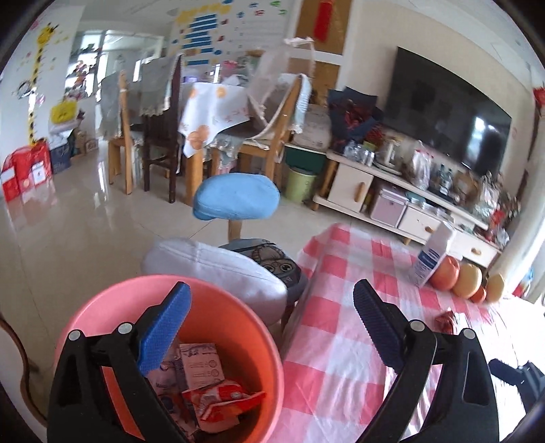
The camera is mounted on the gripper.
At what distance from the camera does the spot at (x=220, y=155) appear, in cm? 132cm
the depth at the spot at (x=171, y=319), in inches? 3in
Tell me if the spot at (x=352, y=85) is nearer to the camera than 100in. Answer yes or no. yes
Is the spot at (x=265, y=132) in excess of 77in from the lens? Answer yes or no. no
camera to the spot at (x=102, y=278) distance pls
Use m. 0.71m
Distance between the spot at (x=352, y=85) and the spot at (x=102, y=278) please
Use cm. 198cm
